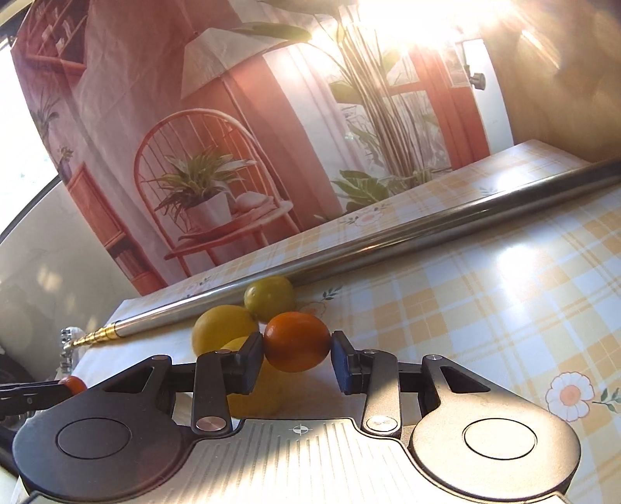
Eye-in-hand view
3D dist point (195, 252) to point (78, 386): 70.7 centimeters
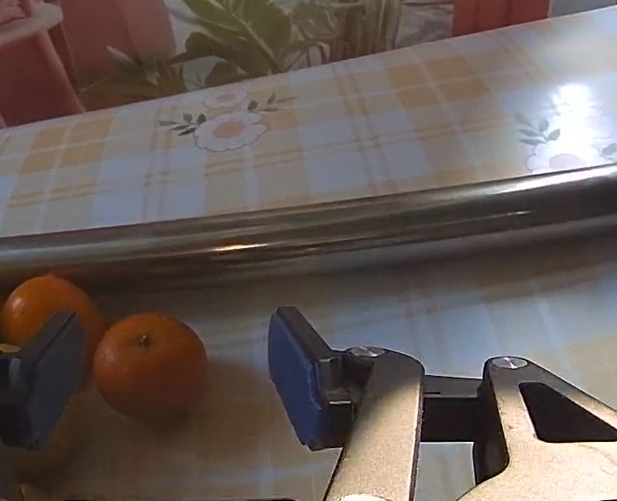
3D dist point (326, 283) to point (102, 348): 8.8 centimeters
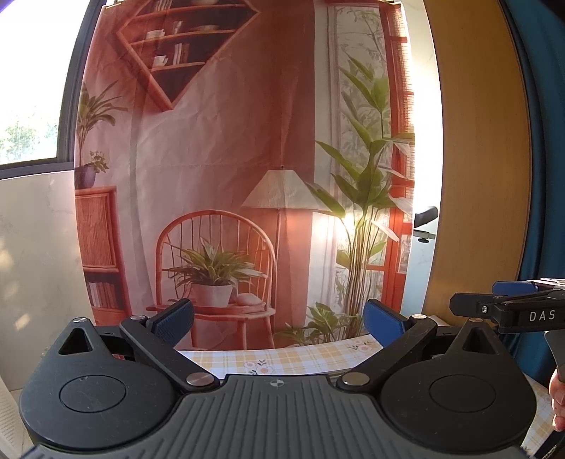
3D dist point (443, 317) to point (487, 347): 85.7 centimeters
